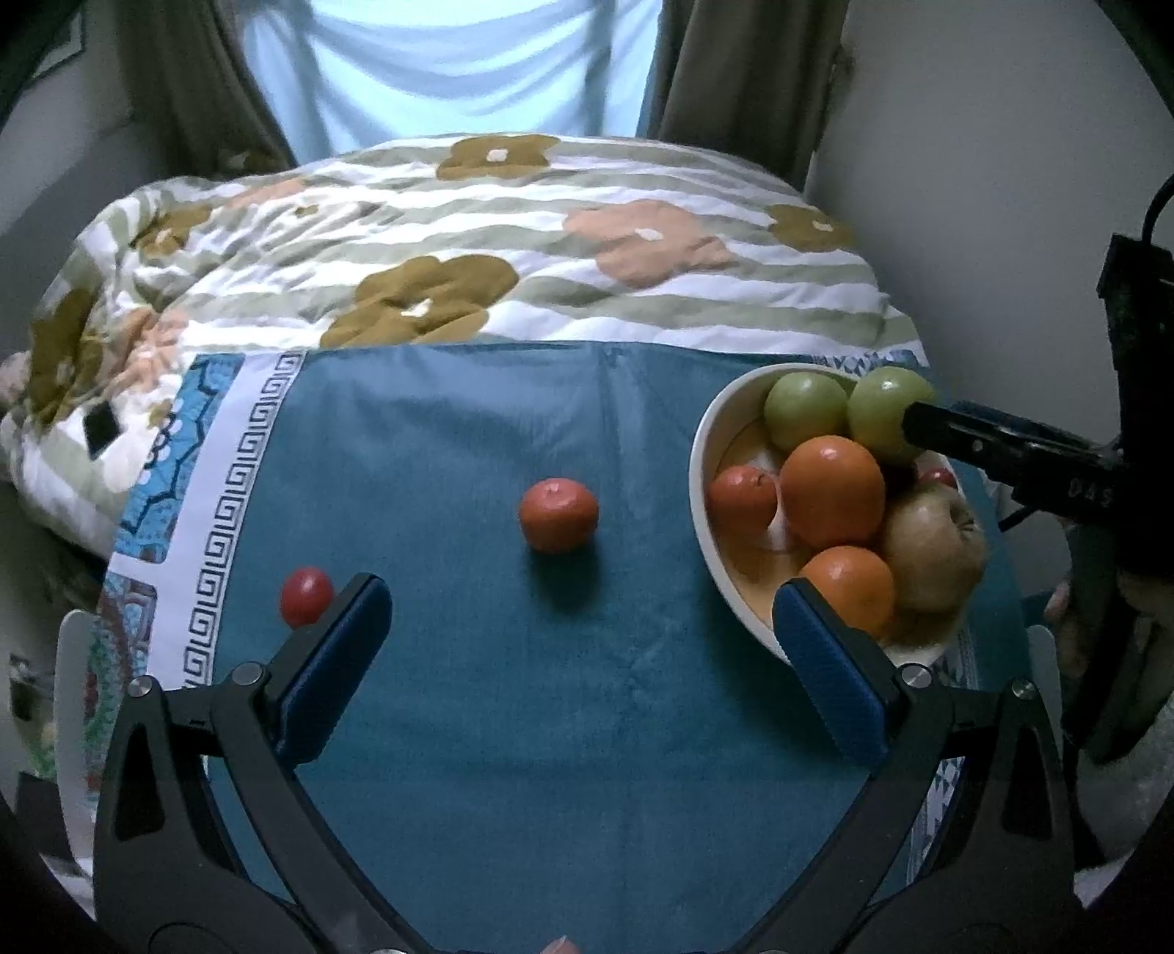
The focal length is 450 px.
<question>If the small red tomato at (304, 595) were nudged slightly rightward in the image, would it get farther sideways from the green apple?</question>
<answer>no</answer>
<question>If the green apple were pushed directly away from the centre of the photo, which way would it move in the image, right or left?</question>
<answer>right</answer>
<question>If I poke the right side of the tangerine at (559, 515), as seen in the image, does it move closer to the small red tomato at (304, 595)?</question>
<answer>yes</answer>
